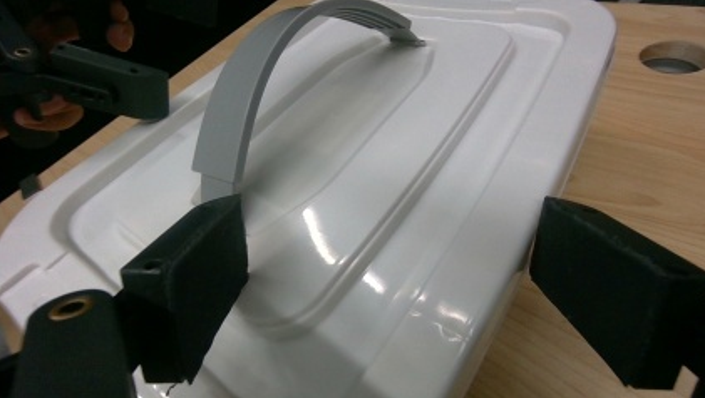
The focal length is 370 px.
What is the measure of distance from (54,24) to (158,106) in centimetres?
10.9

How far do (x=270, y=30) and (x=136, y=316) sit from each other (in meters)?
0.086

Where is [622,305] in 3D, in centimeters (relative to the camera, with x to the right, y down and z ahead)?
(5.0, 2.0, 6.6)

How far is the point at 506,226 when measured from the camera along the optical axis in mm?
90

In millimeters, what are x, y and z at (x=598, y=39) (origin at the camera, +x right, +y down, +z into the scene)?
(92, -60, 135)

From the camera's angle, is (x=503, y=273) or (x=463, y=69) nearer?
(x=503, y=273)

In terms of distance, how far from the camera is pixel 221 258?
0.079 metres

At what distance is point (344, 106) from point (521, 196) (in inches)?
3.37

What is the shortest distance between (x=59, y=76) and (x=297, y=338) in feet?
0.475

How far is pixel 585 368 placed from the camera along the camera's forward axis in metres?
0.190

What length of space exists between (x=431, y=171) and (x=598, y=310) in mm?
53

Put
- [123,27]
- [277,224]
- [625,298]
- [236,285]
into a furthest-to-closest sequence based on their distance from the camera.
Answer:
[123,27] > [277,224] > [236,285] > [625,298]

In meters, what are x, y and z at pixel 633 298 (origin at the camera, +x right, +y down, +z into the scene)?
(0.050, 0.018, 0.064)

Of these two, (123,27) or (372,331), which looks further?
(123,27)

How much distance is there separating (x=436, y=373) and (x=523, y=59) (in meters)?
0.130

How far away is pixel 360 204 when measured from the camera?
104 mm

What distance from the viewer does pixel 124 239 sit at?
0.443 ft

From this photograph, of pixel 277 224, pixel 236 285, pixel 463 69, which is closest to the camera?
pixel 236 285

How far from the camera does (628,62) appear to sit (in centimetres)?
32.1

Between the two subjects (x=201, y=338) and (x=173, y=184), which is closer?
(x=201, y=338)

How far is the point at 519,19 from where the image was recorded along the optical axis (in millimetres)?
169

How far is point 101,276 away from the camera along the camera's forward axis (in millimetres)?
119

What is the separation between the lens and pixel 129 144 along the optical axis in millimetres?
171
